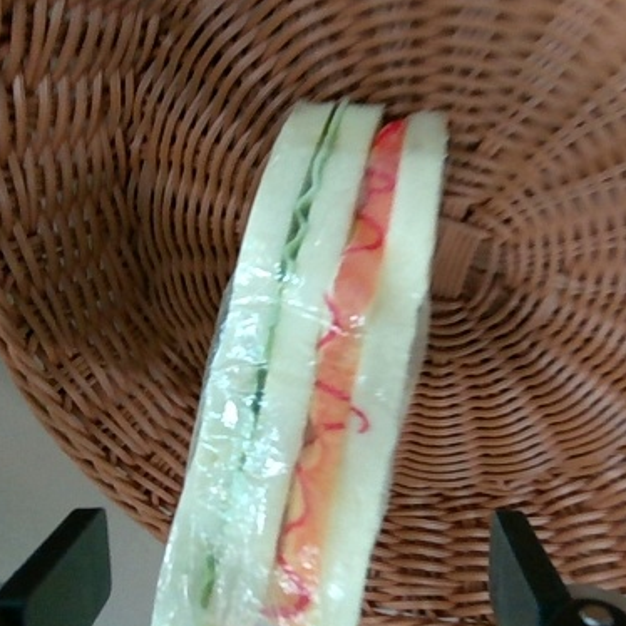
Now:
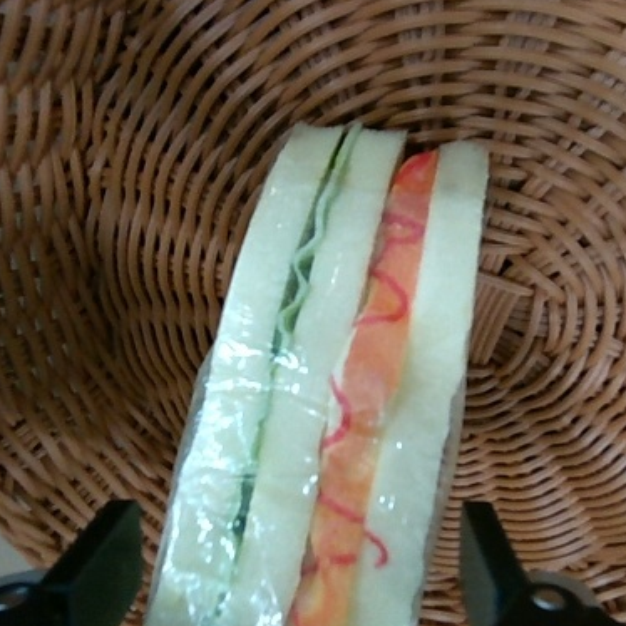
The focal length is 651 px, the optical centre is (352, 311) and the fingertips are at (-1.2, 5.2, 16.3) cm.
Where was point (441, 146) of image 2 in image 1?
[409, 115]
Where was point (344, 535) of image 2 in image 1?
[335, 409]
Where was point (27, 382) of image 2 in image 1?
[81, 321]
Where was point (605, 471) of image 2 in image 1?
[561, 389]
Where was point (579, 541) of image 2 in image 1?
[545, 454]
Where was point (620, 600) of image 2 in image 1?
[580, 504]
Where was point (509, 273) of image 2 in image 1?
[471, 220]
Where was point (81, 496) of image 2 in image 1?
[125, 418]
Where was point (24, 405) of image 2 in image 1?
[79, 341]
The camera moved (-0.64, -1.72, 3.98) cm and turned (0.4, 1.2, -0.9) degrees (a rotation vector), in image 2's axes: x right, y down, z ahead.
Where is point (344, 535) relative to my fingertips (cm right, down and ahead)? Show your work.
In image 1: (335, 409)
Lens distortion: small
Without the rotation = (335, 409) rotated by (-0.4, -1.2, 0.9) degrees = (320, 413)
Parallax in y = 413 - 535 = -122 px
Pixels from centre = 413 - 311 = 102 px
Depth = (focal length * move down - pixels from centre * move ahead) / parallax = (651 * (-1.72) - 102 * 3.98) / (-122) = (-1119.72 - 405.96) / (-122) = -1525.68 / (-122) = 12.5 cm
Right of the camera = (x - centre x) * depth / focal length = (344 - 352) * 12.5 / 651 = -0.2 cm
Down from the camera = (y - centre y) * depth / focal length = (535 - 311) * 12.5 / 651 = 4.3 cm
From the fingertips = (right, down, depth) - fingertips = (-0.2, 4.3, 12.5) - (-1.2, 5.2, 16.3) = (1.0, -0.9, -3.8) cm
Between the fingers? maybe
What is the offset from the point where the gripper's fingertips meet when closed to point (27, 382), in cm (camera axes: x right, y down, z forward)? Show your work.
In image 1: (81, 321)
Lens distortion: small
Without the rotation = (81, 321) rotated by (-0.4, -1.2, 0.9) degrees = (65, 321)
Parallax in y = 321 - 382 = -61 px
Pixels from centre = 321 - 311 = 10 px
Depth = (focal length * move down - pixels from centre * move ahead) / parallax = (651 * (-1.72) - 10 * 3.98) / (-61) = (-1119.72 - 39.8) / (-61) = -1159.52 / (-61) = 19.0 cm
Right of the camera = (x - centre x) * depth / focal length = (27 - 352) * 19.0 / 651 = -9.5 cm
Down from the camera = (y - centre y) * depth / focal length = (382 - 311) * 19.0 / 651 = 2.1 cm
From the fingertips = (right, down, depth) - fingertips = (-9.5, 2.1, 19.0) - (-1.2, 5.2, 16.3) = (-8.3, -3.1, 2.7) cm
Between the fingers? no
